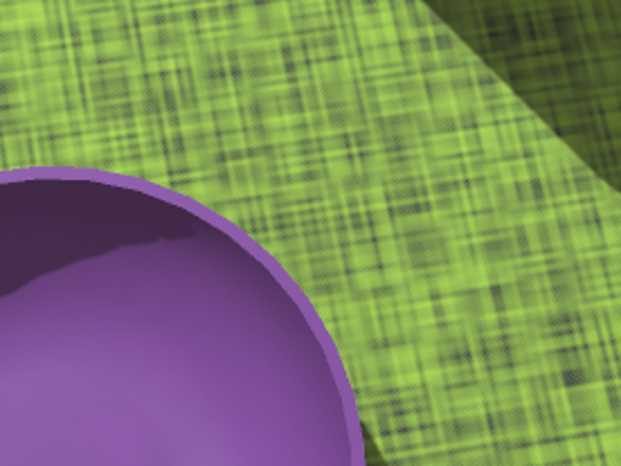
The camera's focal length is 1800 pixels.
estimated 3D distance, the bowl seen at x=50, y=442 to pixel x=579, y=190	14.5 centimetres
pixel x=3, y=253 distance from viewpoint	41.4 centimetres
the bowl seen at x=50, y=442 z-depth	41.6 centimetres
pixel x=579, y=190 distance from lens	45.5 centimetres
